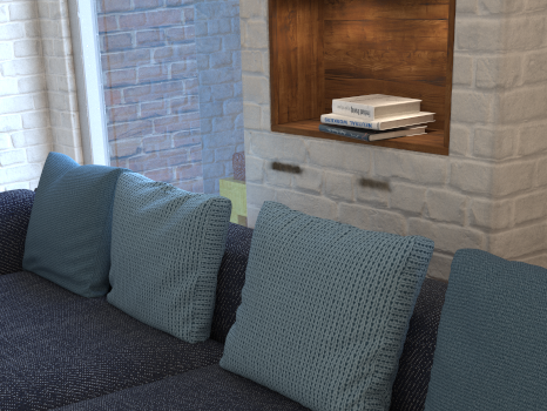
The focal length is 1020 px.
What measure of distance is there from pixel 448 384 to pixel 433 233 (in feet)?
2.22

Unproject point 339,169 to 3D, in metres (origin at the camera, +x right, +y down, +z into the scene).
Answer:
(0.17, -0.09, 2.76)

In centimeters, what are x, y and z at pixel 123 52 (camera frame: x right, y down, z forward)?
(-59, -59, 420)

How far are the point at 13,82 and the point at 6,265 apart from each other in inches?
49.4

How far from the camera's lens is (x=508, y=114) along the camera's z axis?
2.32 meters

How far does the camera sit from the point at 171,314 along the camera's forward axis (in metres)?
2.72

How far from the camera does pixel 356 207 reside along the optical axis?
272 centimetres

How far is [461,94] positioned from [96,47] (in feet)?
7.66

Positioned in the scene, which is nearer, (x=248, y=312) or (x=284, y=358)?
(x=284, y=358)

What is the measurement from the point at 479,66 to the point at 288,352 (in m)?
0.72

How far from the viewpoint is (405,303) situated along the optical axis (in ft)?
6.93

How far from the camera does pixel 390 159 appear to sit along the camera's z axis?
8.51ft

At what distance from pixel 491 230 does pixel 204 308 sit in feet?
2.51

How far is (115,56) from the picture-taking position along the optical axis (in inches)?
168

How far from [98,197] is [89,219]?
0.07 m

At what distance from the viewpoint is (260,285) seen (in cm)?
235

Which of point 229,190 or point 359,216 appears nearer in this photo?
point 359,216

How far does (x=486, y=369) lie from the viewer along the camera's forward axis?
1803 millimetres

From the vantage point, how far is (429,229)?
2.51 metres

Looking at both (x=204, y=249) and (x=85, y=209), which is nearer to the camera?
(x=204, y=249)

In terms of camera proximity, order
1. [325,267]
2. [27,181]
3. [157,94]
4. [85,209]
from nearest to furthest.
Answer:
1. [325,267]
2. [85,209]
3. [157,94]
4. [27,181]

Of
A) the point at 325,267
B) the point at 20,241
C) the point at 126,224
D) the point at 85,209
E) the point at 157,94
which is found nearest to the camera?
the point at 325,267

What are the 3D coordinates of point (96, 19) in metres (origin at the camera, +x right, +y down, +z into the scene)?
(-0.72, -0.74, 4.34)
